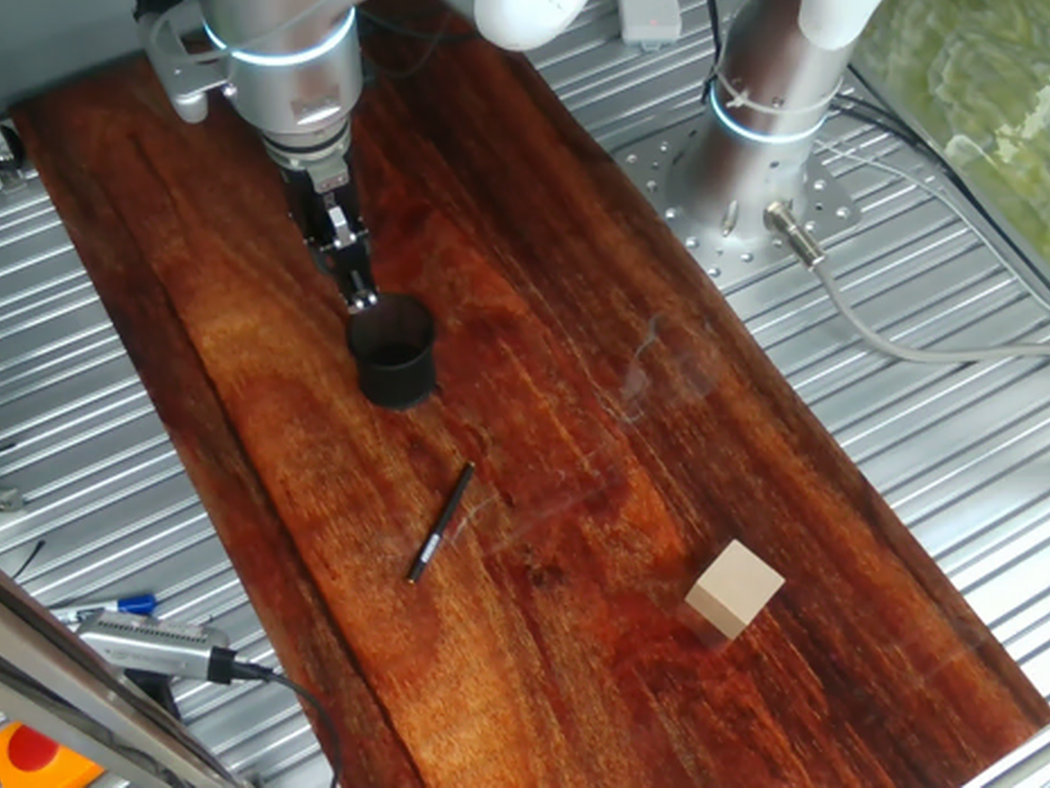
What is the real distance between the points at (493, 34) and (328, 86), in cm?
13.7
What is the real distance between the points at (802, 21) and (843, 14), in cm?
3.5
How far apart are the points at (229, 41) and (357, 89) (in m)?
0.108
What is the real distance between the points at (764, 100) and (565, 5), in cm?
44.6
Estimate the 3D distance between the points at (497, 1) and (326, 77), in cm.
15.0
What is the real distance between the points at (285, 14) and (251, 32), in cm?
2.7
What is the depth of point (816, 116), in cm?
105.9
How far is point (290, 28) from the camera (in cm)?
65.7
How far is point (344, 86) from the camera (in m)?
0.731
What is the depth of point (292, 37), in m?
0.664
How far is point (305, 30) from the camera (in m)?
0.664
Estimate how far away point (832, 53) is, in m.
0.976
